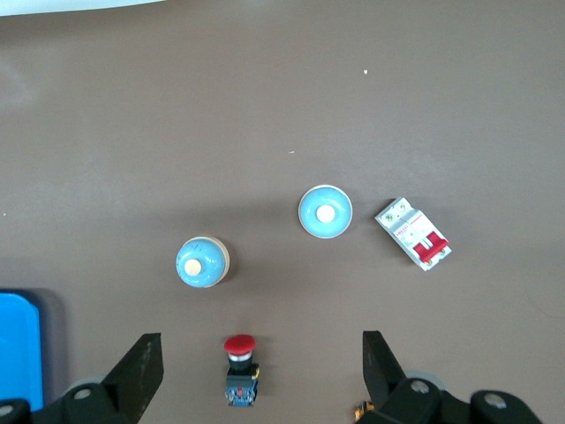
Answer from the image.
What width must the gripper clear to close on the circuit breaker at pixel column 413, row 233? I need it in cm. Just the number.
3.8

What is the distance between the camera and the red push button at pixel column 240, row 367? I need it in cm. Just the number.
41.0

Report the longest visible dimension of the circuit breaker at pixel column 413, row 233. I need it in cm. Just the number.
7.9

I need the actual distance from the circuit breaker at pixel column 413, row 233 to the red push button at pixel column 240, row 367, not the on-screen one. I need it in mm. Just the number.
256

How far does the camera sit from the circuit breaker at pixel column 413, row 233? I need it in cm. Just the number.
34.3

